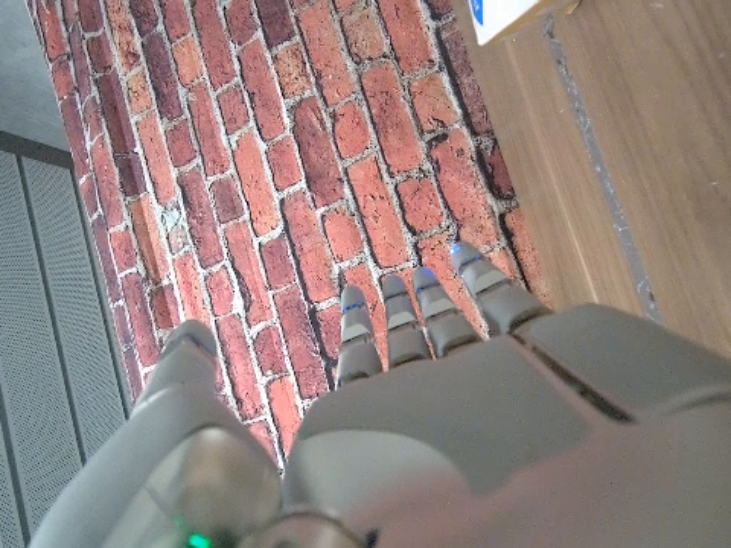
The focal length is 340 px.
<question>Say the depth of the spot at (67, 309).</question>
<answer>123.3 cm.</answer>
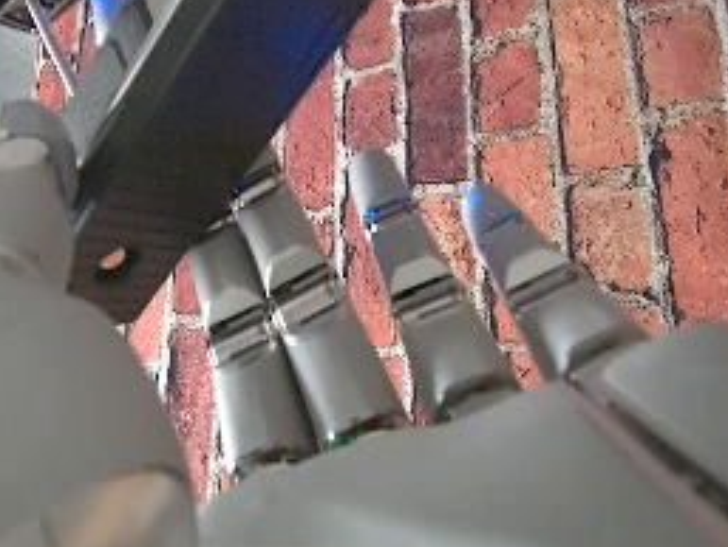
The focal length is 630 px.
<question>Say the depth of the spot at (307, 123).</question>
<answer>70.0 cm.</answer>
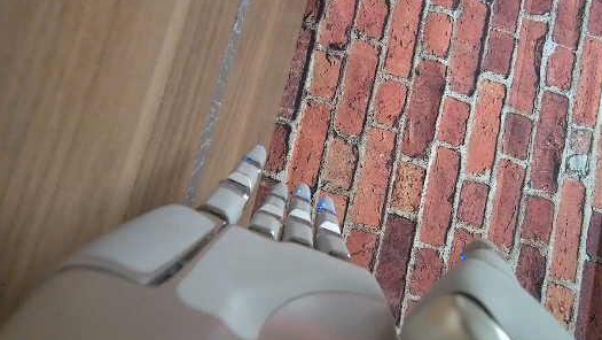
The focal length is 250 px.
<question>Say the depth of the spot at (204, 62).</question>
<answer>20.8 cm.</answer>
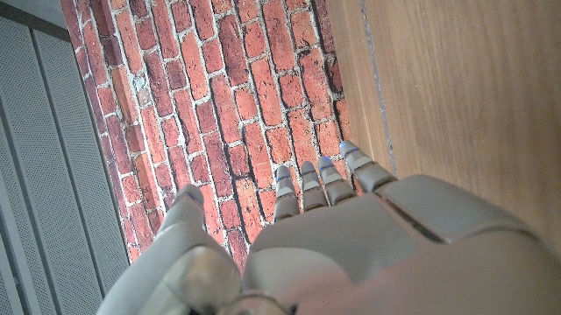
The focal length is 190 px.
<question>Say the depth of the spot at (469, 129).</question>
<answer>13.1 cm.</answer>
